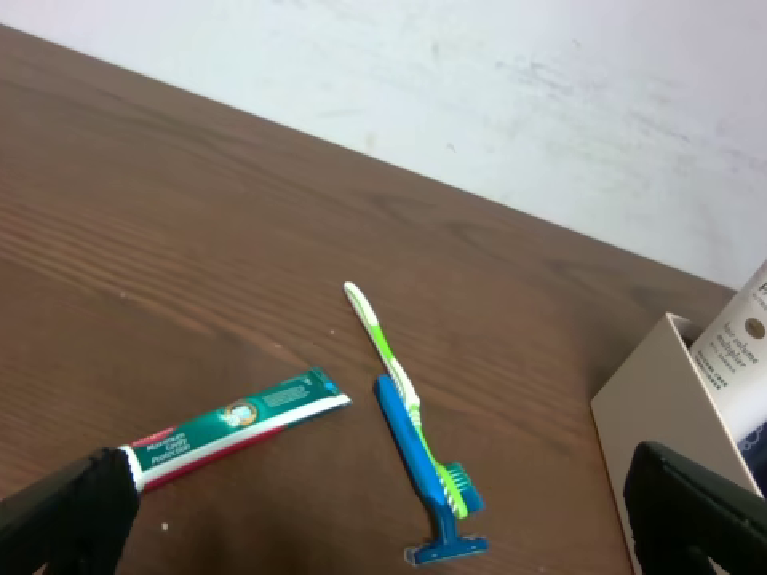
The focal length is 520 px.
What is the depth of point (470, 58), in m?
0.53
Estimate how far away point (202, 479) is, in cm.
24.7
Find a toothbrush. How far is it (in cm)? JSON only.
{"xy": [457, 487], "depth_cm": 27.4}
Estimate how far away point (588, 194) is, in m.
0.59
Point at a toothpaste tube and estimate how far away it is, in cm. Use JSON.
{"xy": [192, 444], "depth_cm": 23.8}
